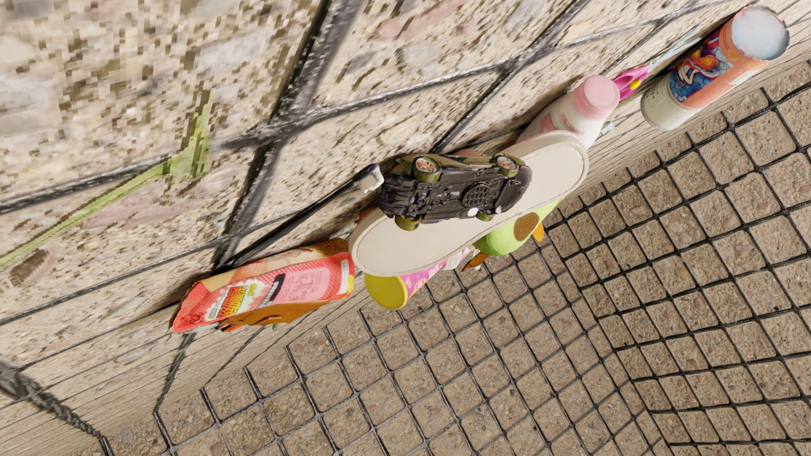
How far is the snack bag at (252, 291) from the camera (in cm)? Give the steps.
Opposite edges: (171, 324), (354, 267)
Physical size across the view ~ 21.0 cm
Apparent size = sqrt((354 - 171)**2 + (324 - 267)**2) = 192 px
Focal length ~ 580 px
Distance from the camera = focal length * physical size / apparent size = 580 * 21.0 / 192 = 63.4 cm
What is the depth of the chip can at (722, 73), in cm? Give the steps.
Opposite edges: (650, 124), (779, 17)
Physical size across the view ~ 21.4 cm
Apparent size = sqrt((779 - 650)**2 + (124 - 17)**2) = 168 px
Distance from the camera = focal length * physical size / apparent size = 580 * 21.4 / 168 = 73.9 cm
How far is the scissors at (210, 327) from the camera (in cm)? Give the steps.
Opposite edges: (187, 330), (240, 326)
Physical size across the view ~ 8.0 cm
Apparent size = sqrt((240 - 187)**2 + (330 - 326)**2) = 53 px
Distance from the camera = focal length * physical size / apparent size = 580 * 8.0 / 53 = 87.5 cm
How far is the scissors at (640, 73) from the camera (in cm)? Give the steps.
Opposite edges: (617, 87), (702, 26)
Physical size across the view ~ 11.8 cm
Apparent size = sqrt((702 - 617)**2 + (87 - 26)**2) = 105 px
Distance from the camera = focal length * physical size / apparent size = 580 * 11.8 / 105 = 65.2 cm
